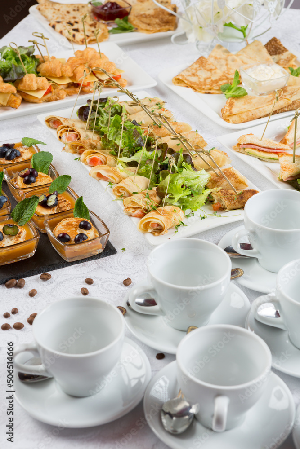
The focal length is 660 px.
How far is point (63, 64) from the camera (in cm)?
133.8
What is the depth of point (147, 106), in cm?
119.3
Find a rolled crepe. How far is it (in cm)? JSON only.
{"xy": [231, 198], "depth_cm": 95.0}
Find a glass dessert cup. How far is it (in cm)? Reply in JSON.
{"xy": [77, 248], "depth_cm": 87.3}
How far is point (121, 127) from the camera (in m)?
1.109
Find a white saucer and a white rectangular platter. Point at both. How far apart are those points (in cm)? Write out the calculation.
White saucer: at (94, 405), depth ≈ 66.7 cm
White rectangular platter: at (190, 222), depth ≈ 93.1 cm
Gap across the image ≈ 21.8 cm
Depth gap = 93.1 - 66.7 = 26.4 cm
Distance = sqrt(gap across the image^2 + depth gap^2) = sqrt(21.8^2 + 26.4^2) = 34.2 cm
